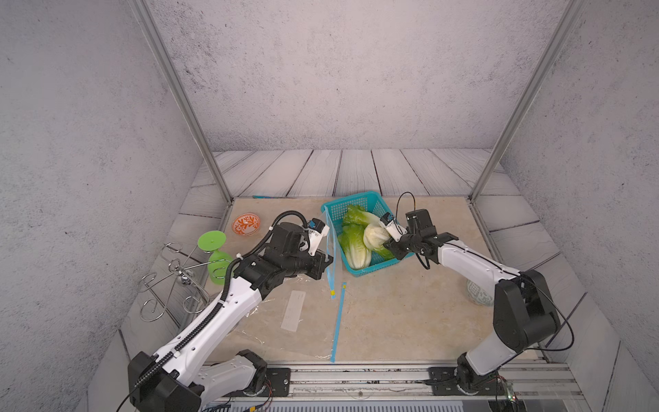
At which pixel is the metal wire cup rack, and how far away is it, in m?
(181, 269), 0.647 m
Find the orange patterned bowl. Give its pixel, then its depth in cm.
(244, 224), 110.0 cm
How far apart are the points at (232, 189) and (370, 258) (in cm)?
73.8
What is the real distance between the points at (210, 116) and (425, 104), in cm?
79.0
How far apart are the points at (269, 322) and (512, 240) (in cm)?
96.3
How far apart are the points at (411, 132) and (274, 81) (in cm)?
54.2
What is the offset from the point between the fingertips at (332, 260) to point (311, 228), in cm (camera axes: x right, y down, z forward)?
-5.2, -9.5, -8.3
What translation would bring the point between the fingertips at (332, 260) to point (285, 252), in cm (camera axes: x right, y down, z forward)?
-10.2, -4.4, -16.8
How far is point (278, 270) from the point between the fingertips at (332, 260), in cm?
22.7
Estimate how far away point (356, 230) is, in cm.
98.3
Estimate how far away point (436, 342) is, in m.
0.823
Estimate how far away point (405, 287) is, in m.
0.946
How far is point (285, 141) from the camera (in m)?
1.053
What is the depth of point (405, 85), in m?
0.887
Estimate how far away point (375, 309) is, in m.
0.894
